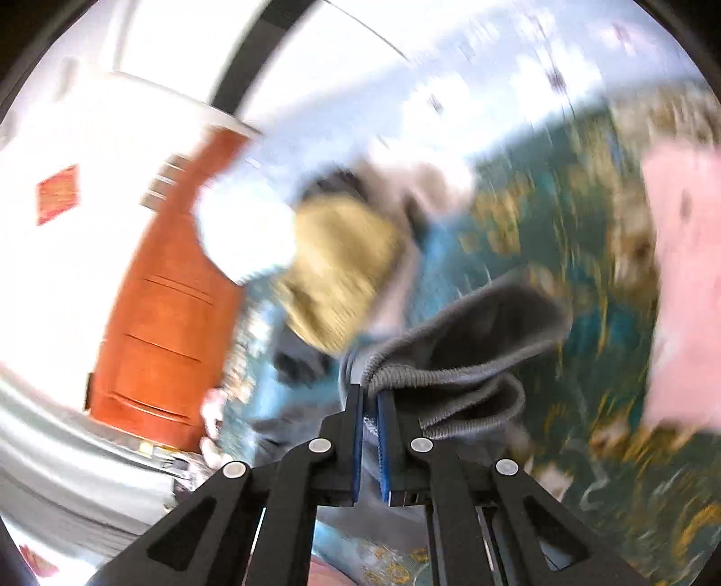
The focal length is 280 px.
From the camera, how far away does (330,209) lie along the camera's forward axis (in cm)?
40.9

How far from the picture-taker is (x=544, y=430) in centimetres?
19.8

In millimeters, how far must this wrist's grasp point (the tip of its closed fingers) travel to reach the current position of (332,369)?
378

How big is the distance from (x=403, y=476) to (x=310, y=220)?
42.2 cm

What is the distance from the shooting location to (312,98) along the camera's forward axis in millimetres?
1335

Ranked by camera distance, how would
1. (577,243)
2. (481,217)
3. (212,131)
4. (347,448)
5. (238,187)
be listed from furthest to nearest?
1. (212,131)
2. (238,187)
3. (481,217)
4. (577,243)
5. (347,448)

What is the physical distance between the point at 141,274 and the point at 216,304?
408 millimetres

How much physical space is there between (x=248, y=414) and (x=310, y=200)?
62.4cm

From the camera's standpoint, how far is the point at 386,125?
0.58 meters

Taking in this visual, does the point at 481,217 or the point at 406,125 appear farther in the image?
the point at 406,125

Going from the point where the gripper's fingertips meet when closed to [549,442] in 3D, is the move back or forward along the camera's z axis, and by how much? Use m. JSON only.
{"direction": "forward", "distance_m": 0.059}

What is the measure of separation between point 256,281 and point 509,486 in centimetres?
118.4

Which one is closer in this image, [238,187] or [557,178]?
[557,178]

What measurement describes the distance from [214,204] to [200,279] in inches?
14.39

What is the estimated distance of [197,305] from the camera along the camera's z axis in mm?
1087

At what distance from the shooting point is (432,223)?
0.42 m

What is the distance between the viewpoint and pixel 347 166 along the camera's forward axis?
59.5 cm

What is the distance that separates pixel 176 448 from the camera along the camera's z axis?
2.892 feet

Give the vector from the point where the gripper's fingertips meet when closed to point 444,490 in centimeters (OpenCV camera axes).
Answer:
(1.9, 0.7, -7.2)

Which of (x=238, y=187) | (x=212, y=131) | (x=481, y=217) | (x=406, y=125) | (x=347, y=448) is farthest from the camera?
(x=212, y=131)

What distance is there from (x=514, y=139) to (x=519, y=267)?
0.24m

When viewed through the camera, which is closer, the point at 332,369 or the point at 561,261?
the point at 561,261

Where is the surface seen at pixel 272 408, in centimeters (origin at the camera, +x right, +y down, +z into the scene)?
(-23.2, 23.0, 63.4)

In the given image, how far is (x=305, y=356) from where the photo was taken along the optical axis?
534mm

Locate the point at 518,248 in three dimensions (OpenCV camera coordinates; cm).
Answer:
(18.2, -8.0, 28.7)

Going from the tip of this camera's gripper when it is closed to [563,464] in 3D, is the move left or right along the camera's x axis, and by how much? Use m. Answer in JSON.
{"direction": "right", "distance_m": 0.172}

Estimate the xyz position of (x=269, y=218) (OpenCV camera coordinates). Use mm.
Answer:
(-314, -318, 824)
